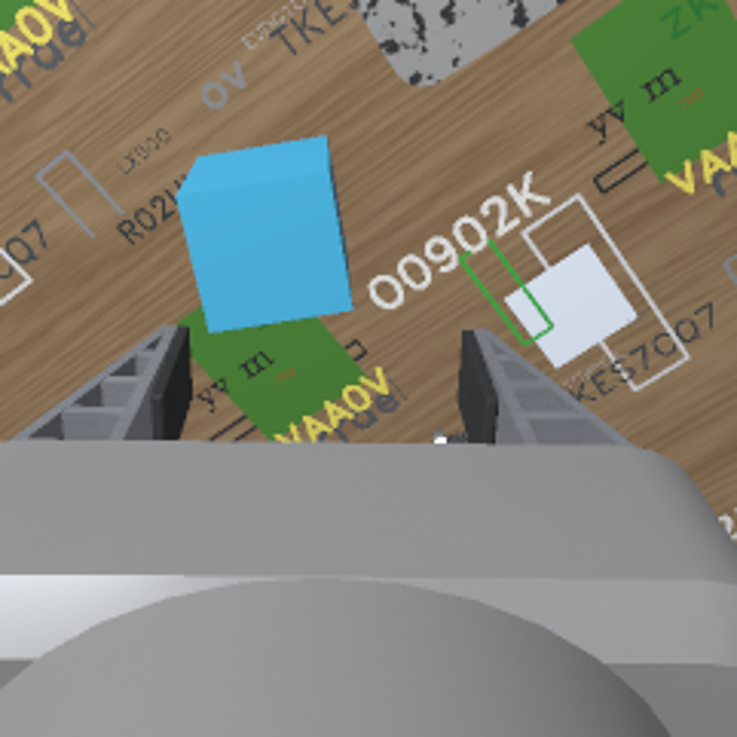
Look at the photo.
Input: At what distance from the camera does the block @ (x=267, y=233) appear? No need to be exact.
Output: About 0.26 m
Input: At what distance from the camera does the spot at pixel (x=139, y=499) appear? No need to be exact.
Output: About 0.08 m
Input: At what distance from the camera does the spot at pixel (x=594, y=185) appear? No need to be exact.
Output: About 0.32 m
